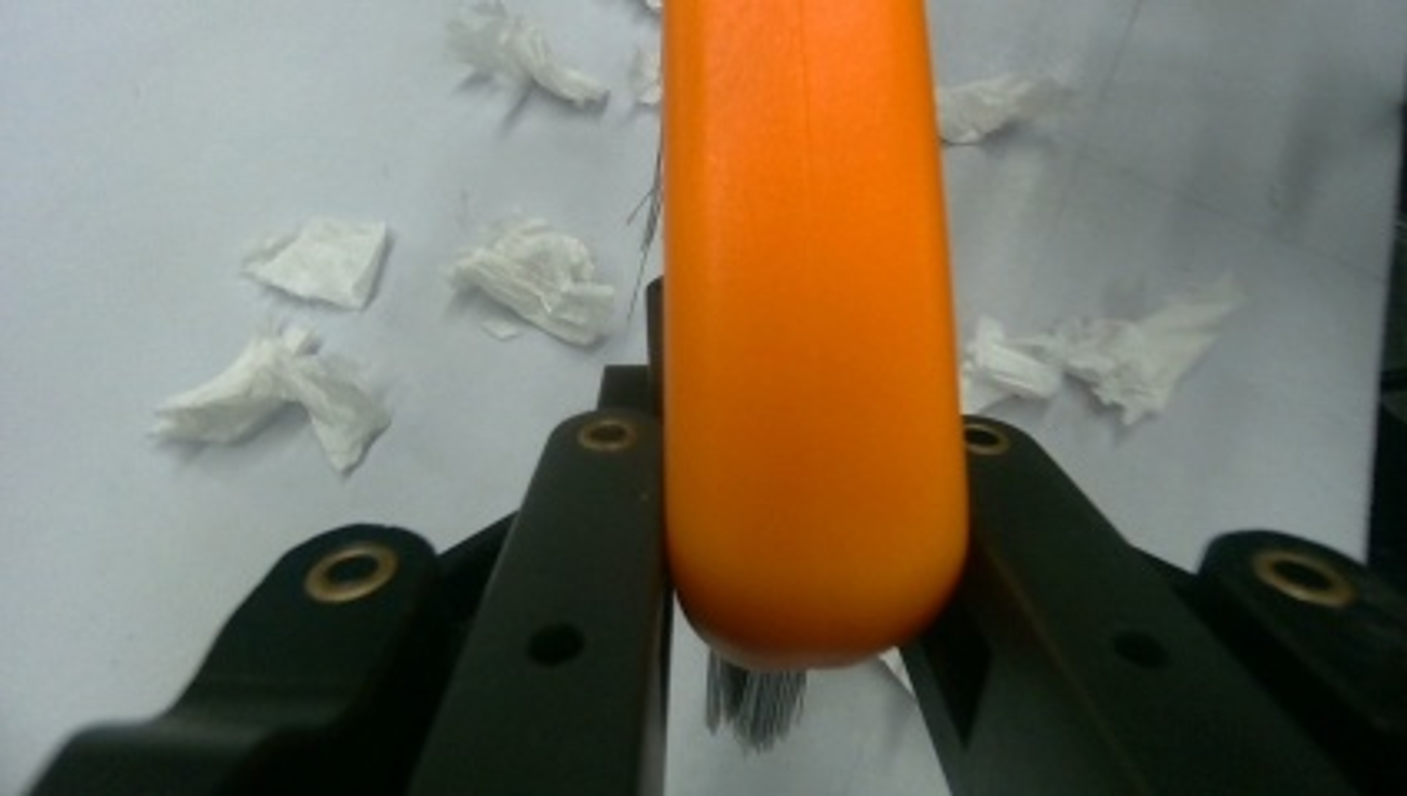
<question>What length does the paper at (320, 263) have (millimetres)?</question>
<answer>42mm.</answer>
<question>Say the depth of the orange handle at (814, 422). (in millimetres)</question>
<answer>68mm.</answer>
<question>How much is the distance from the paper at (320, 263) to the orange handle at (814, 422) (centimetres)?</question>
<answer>20.2cm.</answer>
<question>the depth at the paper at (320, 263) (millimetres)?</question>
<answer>219mm.</answer>
